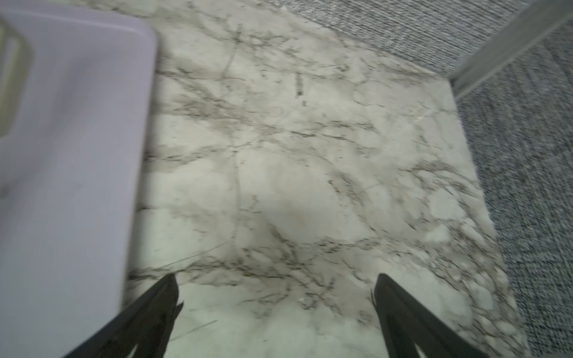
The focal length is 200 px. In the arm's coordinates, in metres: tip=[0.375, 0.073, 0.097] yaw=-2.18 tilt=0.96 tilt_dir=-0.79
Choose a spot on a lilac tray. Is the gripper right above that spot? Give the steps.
Lilac tray: at (72, 144)
Where the gripper would land: (250, 283)
Gap right in the image ≈ -0.156 m
Gap up in the image ≈ 0.098 m
Image right, in the arm's axes = (cos(yaw), sin(yaw)) = (cos(-2.18), sin(-2.18)) = (-0.572, -0.820)
Image up, in the arm's axes = (-sin(yaw), cos(yaw)) = (0.820, -0.572)
Move = gap right × image right + gap up × image up = -0.156 × (-0.572, -0.820) + 0.098 × (0.820, -0.572) = (0.170, 0.072) m
Target = tip + move = (0.375, 0.073) + (0.170, 0.072) = (0.545, 0.145) m
Distance to move = √(0.170² + 0.072²) = 0.185 m
Lined up (within 0.02 m)? 0.185 ≥ 0.02, so no
